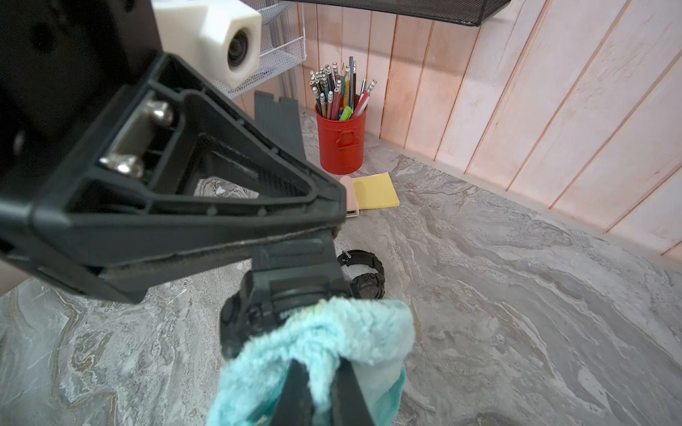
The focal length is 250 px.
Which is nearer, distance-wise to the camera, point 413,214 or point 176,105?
point 176,105

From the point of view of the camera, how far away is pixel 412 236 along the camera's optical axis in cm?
42.5

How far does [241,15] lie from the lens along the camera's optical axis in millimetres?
116

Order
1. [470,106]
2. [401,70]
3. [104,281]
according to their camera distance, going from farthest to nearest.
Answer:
[401,70] → [470,106] → [104,281]

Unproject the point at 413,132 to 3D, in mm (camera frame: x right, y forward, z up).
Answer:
(157, 566, 167)

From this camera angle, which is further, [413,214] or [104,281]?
[413,214]

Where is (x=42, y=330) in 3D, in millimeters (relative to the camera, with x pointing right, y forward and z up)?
(-431, 332, -159)

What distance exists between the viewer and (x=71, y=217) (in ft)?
0.174

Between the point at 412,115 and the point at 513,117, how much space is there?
0.178 metres

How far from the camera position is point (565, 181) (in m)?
0.444

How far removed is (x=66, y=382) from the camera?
0.295 metres

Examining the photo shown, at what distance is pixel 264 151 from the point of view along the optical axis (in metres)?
0.090

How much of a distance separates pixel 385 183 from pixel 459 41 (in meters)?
0.247

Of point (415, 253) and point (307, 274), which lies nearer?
point (307, 274)

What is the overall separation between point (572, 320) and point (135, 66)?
1.555 feet

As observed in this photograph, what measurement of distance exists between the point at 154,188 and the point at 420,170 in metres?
0.505

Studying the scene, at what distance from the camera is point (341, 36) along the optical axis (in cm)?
54.9

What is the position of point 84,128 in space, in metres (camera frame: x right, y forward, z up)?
(-0.067, 0.060, 0.021)

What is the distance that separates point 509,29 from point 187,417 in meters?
0.635

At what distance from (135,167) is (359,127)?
42.5 centimetres

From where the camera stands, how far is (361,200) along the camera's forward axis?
0.473 metres

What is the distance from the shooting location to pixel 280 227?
0.085 metres

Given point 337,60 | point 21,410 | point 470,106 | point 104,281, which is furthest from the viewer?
point 337,60
